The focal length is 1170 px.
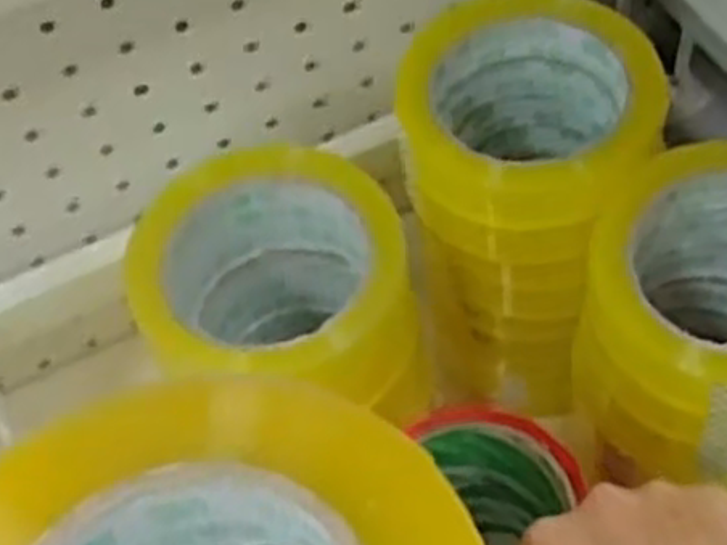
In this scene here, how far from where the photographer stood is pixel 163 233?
0.44 meters

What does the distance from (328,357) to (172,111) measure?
0.16m

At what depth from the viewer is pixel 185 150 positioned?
0.55m

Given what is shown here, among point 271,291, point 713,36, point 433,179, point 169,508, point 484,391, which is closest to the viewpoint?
point 169,508

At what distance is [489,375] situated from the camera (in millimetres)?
575

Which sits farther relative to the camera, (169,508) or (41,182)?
(41,182)

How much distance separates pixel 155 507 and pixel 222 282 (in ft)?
0.78

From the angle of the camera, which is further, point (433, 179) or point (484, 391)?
point (484, 391)

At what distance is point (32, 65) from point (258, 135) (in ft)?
0.38

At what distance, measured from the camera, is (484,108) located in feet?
1.69

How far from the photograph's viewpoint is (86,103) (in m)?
0.51

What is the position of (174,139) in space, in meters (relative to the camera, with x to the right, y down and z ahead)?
(-0.085, -0.060, 0.546)

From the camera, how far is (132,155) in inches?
21.34

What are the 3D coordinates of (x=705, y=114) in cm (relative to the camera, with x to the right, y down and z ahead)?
(25.5, -11.8, 85.7)

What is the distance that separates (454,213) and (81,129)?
0.17m

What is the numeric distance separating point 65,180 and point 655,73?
0.26 meters

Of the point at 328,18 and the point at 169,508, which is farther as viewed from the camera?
the point at 328,18

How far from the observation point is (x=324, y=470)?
0.25 metres

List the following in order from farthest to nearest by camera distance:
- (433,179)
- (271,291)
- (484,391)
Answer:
(484,391) > (271,291) > (433,179)

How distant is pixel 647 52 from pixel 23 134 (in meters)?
0.26

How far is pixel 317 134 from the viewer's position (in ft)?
1.91

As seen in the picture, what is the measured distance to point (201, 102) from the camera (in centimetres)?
53.4

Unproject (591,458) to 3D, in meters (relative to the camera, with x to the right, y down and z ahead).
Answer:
(0.095, 0.078, 0.483)
